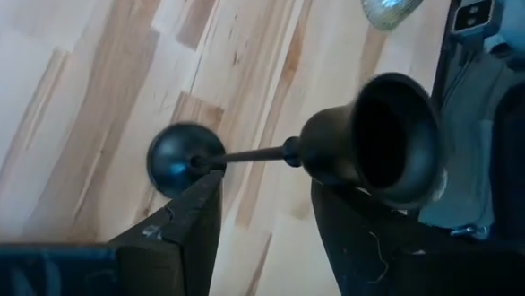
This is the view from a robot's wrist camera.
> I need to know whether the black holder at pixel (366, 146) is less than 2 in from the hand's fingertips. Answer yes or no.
Yes.
